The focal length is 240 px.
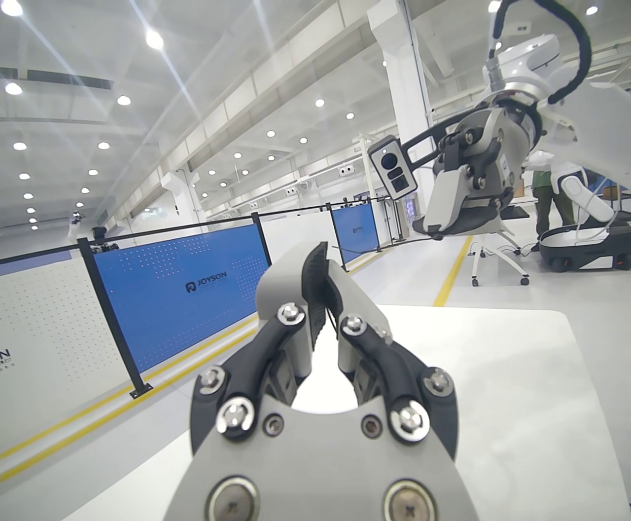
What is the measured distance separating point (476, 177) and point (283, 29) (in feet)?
18.601

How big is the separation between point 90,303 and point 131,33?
14.191 feet

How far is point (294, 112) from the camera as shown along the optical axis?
18.468 feet

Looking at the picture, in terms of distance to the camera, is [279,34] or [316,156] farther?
[316,156]

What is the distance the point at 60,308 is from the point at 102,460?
95.4 cm

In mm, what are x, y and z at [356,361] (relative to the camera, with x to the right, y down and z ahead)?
(14, 39, 91)

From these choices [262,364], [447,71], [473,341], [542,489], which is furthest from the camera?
[447,71]

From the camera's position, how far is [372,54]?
436.0cm

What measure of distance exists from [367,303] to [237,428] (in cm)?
7.0

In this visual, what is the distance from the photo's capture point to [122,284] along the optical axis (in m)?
1.613

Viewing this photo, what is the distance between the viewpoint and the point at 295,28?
3990 mm

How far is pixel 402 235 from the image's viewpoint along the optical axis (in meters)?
5.581

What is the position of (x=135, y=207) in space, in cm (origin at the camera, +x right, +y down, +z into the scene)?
(-595.6, -172.8, 733.8)

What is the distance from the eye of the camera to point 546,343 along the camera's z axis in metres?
0.387

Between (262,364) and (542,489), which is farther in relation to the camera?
(542,489)

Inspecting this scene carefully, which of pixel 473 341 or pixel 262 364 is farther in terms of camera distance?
pixel 473 341

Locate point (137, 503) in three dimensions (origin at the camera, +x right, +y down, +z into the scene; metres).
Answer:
(-0.262, 0.346, 0.298)

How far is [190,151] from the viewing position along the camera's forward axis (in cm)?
585.4

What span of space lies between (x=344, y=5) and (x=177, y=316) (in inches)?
207.41

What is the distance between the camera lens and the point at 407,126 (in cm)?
423.3

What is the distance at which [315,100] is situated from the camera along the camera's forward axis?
5.396 m

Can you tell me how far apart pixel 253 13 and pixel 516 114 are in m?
5.507

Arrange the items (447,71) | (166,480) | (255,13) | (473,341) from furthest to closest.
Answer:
(447,71) → (255,13) → (473,341) → (166,480)
